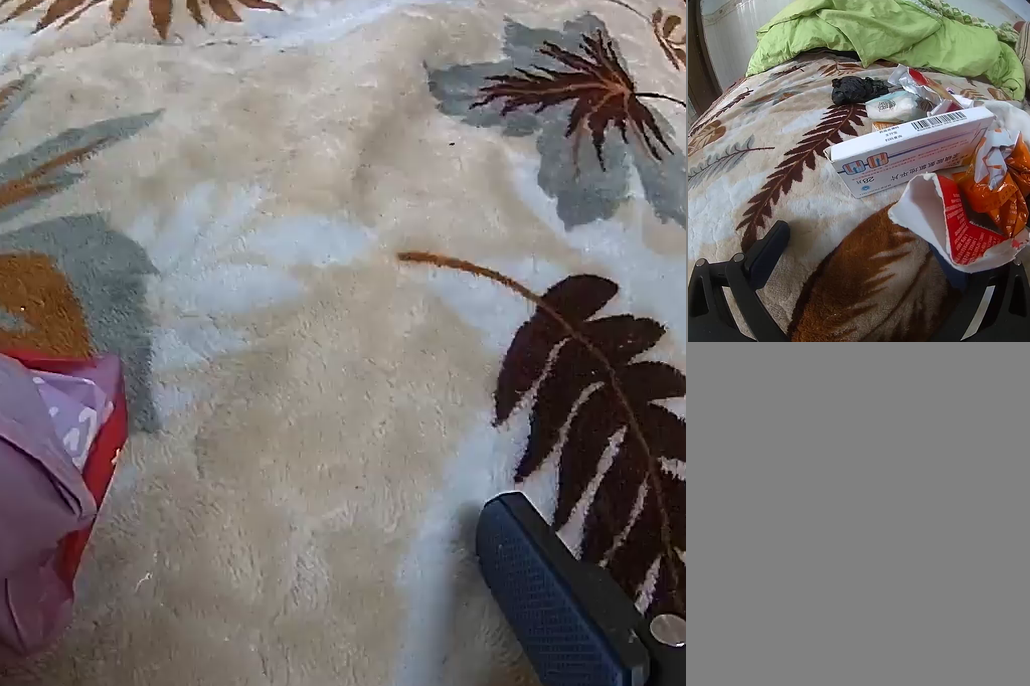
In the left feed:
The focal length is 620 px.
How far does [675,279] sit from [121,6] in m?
0.225

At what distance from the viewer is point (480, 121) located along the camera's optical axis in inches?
7.84

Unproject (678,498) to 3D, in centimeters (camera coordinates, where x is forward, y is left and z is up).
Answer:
(12.3, -7.8, -3.5)

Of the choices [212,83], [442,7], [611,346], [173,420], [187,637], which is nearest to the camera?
[187,637]

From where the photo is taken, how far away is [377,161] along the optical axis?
6.86 inches

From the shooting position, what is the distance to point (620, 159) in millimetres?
203

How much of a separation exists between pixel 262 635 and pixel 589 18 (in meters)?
0.336

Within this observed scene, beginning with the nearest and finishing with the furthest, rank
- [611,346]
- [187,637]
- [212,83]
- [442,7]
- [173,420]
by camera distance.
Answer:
[187,637], [173,420], [611,346], [212,83], [442,7]

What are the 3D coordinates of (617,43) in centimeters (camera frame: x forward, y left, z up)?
(27.8, -15.4, 15.3)

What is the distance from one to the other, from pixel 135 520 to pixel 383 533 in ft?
0.147

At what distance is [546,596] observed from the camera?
0.089 meters

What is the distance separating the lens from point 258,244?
0.484ft

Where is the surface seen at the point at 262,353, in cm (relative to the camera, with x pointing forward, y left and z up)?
(12.9, 1.7, -0.2)

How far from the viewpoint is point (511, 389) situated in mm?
134

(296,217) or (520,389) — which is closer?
(520,389)

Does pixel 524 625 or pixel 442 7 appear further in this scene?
pixel 442 7

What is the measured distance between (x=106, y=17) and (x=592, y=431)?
0.219 metres

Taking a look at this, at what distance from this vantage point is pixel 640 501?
12.1 cm

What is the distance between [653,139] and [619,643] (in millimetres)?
210

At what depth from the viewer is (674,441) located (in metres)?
0.132

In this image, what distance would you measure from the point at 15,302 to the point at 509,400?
113 millimetres

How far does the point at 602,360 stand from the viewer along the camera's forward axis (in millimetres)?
144

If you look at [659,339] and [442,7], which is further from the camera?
[442,7]
